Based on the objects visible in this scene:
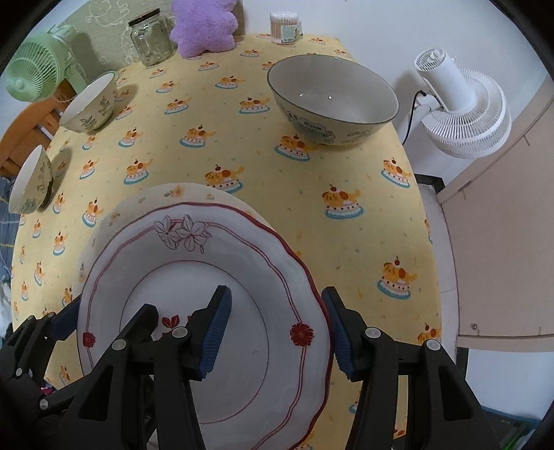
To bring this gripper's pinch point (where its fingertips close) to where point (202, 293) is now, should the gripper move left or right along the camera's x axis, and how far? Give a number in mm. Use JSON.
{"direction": "left", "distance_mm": 48}

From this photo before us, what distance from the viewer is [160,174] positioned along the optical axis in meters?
0.20

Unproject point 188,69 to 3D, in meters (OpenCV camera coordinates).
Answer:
(-0.156, -0.301, 0.271)

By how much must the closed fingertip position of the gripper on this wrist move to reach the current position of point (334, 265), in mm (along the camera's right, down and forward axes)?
(49, -13, 44)

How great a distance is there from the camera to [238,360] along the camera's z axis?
0.364 ft

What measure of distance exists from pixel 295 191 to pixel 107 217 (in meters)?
0.17

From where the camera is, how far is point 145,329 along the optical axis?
0.10 m

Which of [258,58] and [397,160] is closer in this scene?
[397,160]

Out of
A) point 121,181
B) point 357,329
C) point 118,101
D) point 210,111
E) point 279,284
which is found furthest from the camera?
point 118,101

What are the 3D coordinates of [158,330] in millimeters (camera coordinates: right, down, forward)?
(-81, 65, 122)

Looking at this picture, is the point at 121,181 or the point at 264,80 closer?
the point at 121,181

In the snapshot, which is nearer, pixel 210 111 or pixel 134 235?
pixel 134 235

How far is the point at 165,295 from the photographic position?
12.7 centimetres

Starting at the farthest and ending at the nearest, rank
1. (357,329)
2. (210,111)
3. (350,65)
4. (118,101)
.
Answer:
1. (118,101)
2. (210,111)
3. (350,65)
4. (357,329)

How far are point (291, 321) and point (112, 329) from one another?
128 millimetres

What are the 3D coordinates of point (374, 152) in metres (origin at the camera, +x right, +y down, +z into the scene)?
(0.113, -0.097, 0.210)

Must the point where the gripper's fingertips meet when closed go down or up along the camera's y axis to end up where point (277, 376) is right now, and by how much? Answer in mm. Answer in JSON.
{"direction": "down", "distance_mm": 37}

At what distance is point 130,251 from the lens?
0.12m

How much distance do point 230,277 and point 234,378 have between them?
63 millimetres

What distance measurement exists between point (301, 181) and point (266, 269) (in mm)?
114

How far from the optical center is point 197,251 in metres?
0.13

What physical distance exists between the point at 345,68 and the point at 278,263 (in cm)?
22.2

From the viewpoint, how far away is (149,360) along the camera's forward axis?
0.06 m

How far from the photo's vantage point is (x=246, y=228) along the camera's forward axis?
0.388ft

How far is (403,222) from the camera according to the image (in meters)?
0.18

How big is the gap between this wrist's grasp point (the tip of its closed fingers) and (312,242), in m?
0.07

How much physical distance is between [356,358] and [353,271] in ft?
0.37
